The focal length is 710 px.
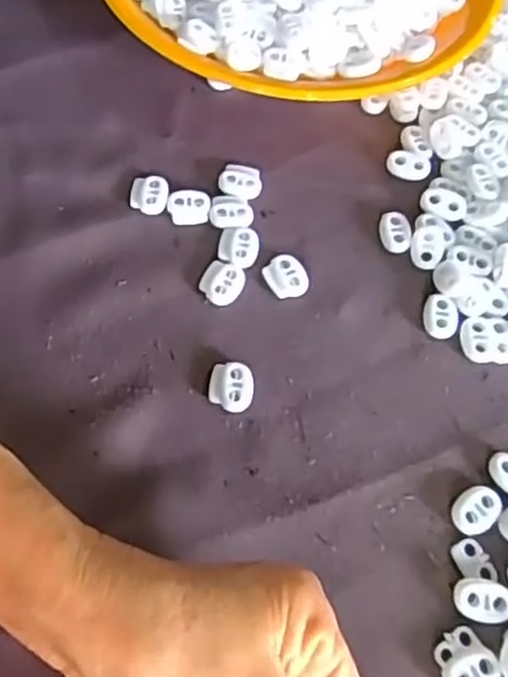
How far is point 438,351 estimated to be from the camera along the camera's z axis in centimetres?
35.3

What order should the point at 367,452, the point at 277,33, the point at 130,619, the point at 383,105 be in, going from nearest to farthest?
the point at 130,619 → the point at 367,452 → the point at 277,33 → the point at 383,105

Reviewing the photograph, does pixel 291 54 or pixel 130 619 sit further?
pixel 291 54

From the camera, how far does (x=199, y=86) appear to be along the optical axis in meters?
0.395

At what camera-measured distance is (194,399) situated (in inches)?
12.65

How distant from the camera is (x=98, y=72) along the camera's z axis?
388mm

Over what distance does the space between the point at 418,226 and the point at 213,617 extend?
0.225m

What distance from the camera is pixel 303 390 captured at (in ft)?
1.087

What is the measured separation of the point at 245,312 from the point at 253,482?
7.9 centimetres

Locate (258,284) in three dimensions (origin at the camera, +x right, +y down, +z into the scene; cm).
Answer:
(0.1, -2.7, 34.9)

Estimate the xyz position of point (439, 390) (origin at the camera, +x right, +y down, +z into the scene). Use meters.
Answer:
(0.083, 0.022, 0.345)

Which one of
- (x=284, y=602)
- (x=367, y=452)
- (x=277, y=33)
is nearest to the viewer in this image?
(x=284, y=602)

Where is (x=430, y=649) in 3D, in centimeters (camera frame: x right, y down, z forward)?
(6.5, 11.6, 30.0)

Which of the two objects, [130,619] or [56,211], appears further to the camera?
[56,211]

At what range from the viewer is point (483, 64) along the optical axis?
1.371 feet

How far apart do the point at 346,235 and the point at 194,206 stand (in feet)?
0.259

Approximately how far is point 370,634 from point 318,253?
0.167 meters

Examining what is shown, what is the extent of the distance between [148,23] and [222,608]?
29.3 cm

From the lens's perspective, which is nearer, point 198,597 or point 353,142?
point 198,597

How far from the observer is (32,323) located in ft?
1.048

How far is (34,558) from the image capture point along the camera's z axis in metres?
0.217

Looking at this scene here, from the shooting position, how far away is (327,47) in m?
0.374

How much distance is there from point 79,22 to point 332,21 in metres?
0.151
